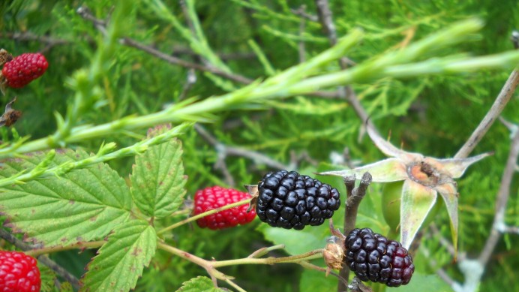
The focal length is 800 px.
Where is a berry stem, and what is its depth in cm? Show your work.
Pixel: (271, 259)
Edges: (212, 265), (322, 253)
Size in pixels = sqrt((322 - 212)^2 + (265 - 253)^2) = 111 px
Actual size: about 3.0 cm
Depth = focal length * actual size / size in pixels = 800 * 3.0 / 111 = 21.6 cm
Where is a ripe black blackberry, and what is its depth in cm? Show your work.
Pixel: (295, 200)
Edges: (258, 197), (339, 203)
Size in pixels = sqrt((339 - 258)^2 + (203 - 197)^2) = 81 px
Actual size: about 2.1 cm
Depth = focal length * actual size / size in pixels = 800 * 2.1 / 81 = 20.7 cm
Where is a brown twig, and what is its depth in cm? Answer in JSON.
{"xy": [347, 227], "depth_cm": 21.7}
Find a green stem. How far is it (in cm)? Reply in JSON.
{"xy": [229, 281], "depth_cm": 22.3}
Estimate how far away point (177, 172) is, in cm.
23.6
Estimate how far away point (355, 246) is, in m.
0.206
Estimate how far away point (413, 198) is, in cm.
23.1
